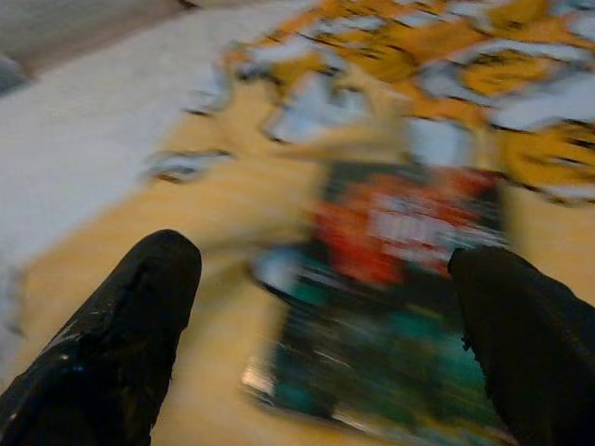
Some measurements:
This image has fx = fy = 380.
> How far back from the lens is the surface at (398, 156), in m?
About 0.311 m
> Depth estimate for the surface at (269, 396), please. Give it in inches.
About 8.1 in
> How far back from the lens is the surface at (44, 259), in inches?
About 12.9 in
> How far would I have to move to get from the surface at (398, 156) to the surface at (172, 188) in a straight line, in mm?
About 187 mm
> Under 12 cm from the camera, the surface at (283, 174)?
No
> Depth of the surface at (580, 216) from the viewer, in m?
About 0.239 m
